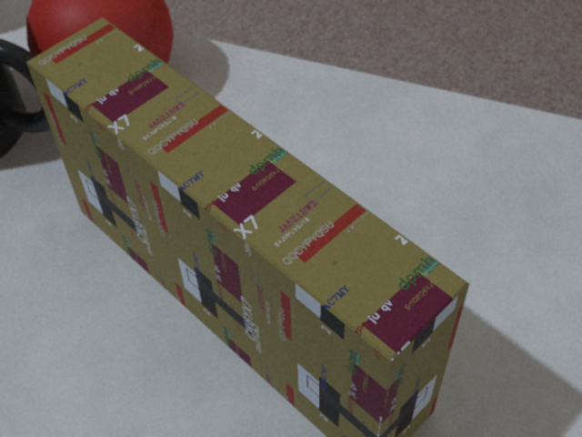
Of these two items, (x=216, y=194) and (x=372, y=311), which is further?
(x=216, y=194)

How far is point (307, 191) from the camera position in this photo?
0.846 ft

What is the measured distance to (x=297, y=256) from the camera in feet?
0.797

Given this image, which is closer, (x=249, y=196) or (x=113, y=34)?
(x=249, y=196)

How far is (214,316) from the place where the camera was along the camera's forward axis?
0.316 m

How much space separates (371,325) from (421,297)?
0.69 inches

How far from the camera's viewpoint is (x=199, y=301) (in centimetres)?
31.9

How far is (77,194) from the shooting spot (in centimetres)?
35.6

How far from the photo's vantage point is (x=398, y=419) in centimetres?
27.0

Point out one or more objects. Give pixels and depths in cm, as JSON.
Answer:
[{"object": "box", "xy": [252, 238], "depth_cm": 24.7}]

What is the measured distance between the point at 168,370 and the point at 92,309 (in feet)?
0.147

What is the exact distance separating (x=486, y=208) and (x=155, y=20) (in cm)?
17.5

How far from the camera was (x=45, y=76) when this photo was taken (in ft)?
0.963

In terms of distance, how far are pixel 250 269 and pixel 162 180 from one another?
4.3 centimetres

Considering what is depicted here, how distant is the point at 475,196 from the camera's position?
1.220 ft

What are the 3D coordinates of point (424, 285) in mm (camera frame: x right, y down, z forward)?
(39, 19, 236)

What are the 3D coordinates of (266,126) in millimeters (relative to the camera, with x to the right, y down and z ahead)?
(-12, -46, 401)

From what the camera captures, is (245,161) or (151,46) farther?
(151,46)
